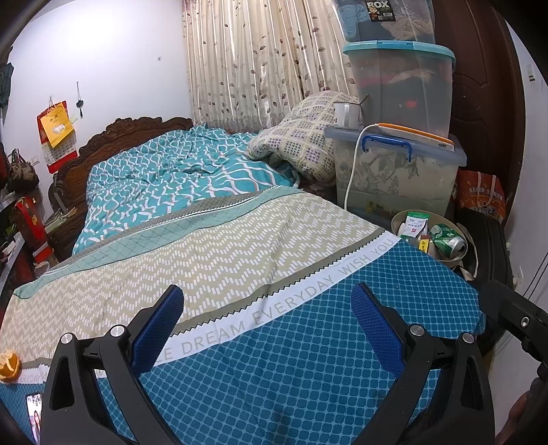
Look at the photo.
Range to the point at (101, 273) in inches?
15.7 inches
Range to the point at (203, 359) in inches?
8.8 inches
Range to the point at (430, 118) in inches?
16.1 inches
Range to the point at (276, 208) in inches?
21.4 inches
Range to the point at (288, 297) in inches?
12.0 inches
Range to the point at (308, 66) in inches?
41.8 inches
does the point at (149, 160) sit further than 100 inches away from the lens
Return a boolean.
False
